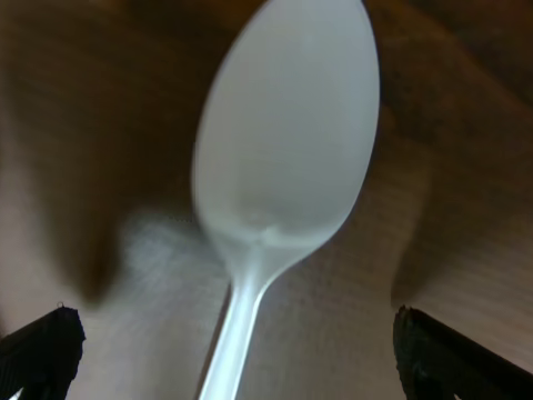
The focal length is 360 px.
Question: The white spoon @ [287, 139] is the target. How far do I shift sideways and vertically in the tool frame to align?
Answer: right: 1.3cm; up: 4.9cm

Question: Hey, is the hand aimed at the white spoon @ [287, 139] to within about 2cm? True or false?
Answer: false

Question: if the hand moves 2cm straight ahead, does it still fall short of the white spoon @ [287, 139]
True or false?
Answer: false

